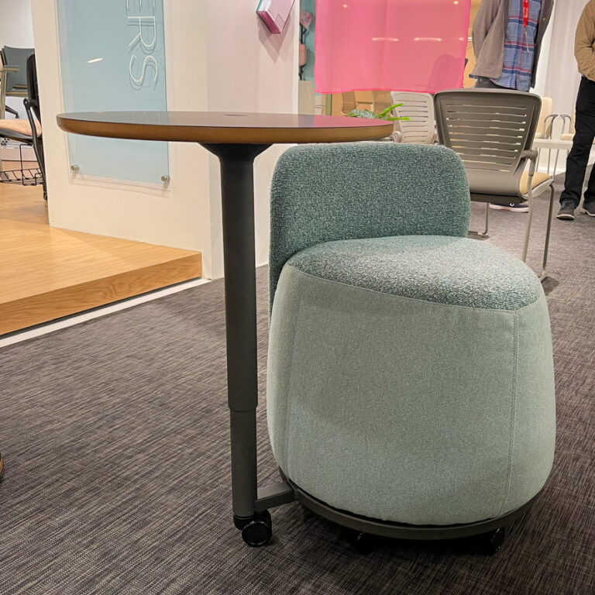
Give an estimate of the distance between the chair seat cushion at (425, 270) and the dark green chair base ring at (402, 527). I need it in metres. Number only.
0.45
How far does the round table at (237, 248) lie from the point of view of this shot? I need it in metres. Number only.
1.74
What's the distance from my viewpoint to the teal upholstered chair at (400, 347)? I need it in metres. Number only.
1.68
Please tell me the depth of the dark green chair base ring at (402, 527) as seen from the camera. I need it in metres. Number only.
1.76
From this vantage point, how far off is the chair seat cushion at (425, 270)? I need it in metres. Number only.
1.71
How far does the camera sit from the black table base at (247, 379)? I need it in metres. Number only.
1.80
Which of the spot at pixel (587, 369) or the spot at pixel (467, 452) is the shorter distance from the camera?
spot at pixel (467, 452)
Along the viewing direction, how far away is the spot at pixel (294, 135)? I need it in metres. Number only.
1.57
